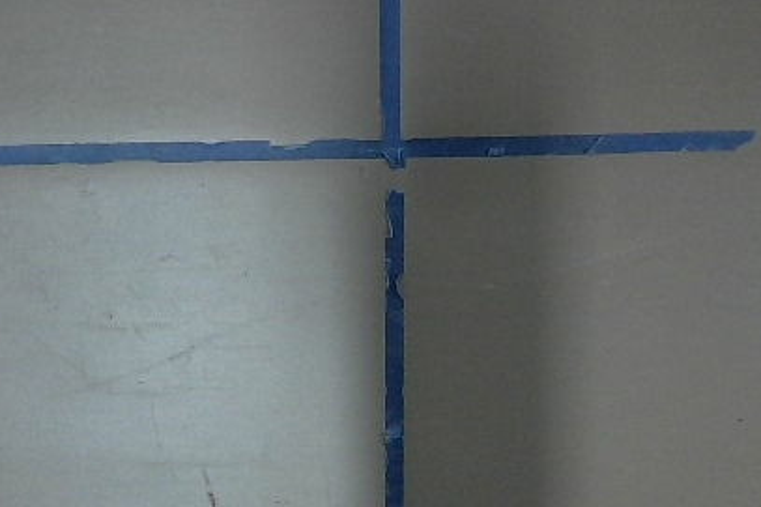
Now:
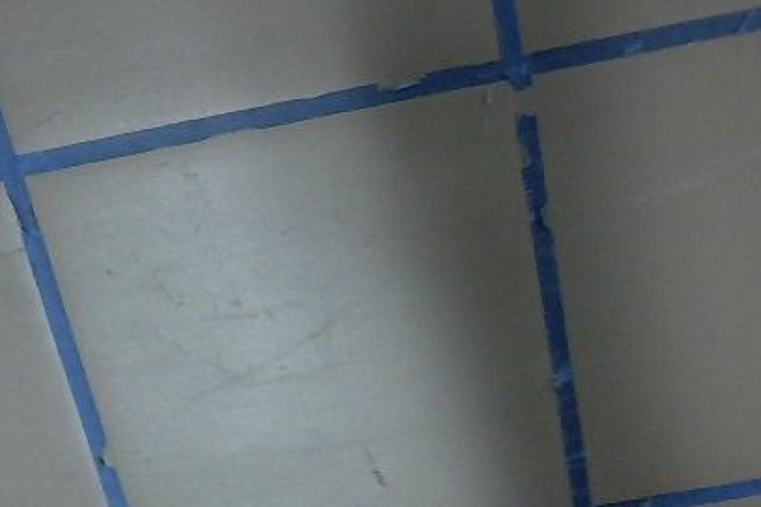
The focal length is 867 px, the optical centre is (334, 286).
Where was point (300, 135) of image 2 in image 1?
[192, 175]
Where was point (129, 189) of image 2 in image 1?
[29, 195]
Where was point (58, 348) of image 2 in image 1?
out of view
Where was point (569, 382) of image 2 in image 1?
[398, 439]
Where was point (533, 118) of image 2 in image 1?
[401, 196]
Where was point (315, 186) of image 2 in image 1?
[198, 222]
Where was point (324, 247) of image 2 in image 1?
[197, 279]
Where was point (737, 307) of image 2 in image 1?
[553, 397]
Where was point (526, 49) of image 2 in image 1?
[404, 134]
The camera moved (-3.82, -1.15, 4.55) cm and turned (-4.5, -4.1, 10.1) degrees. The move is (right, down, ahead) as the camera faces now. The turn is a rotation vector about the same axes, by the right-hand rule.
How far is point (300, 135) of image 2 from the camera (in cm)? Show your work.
In image 1: (192, 175)
Lens distortion: small
Without the rotation = (192, 175) rotated by (4.5, 4.1, -10.1) degrees = (230, 128)
Parallax in x = 230 − 300 = -70 px
Pixels from centre = 230 − 334 = -104 px
Depth = (focal length × move right − pixels from centre × move ahead) / parallax = (867 × (-3.82) − (-104) × 4.55) / (-70) = (-3311.94 − (-473.2)) / (-70) = -2838.74 / (-70) = 40.6 cm
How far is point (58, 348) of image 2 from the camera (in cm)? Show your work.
In image 1: out of view, so can't triangulate
Estimated depth ≈ 43.5 cm
